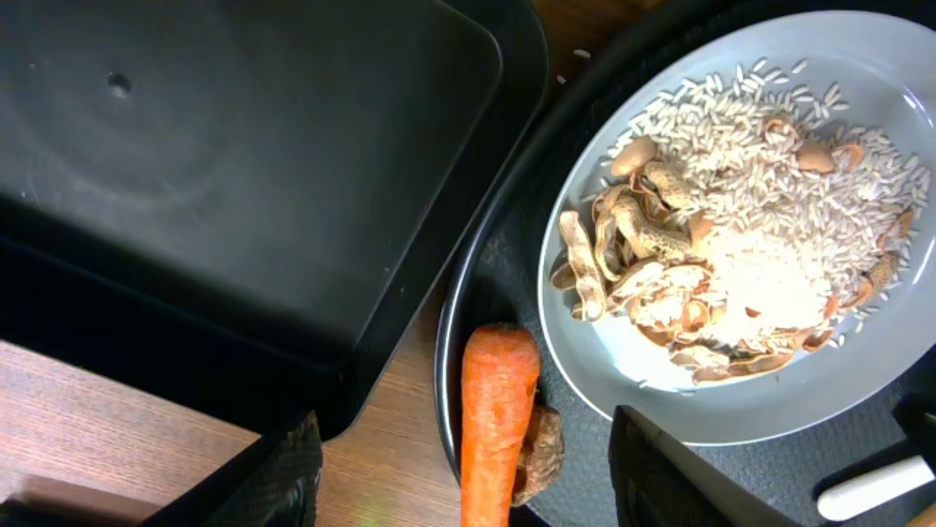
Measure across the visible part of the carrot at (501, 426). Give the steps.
Physical span ≈ 2.7 cm
Endpoints: (463, 426), (527, 427)
Span in the image = √((527 - 463)² + (427 - 426)²) = 64 px
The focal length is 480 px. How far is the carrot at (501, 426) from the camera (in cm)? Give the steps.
Distance from the camera = focal length × physical span / span in the image = 480 × 2.7 / 64 = 20.2 cm
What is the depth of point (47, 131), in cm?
18.3
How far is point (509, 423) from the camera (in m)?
0.20
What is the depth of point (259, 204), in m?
0.20
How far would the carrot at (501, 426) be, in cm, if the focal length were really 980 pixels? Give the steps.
Distance from the camera = focal length × physical span / span in the image = 980 × 2.7 / 64 = 41.3 cm
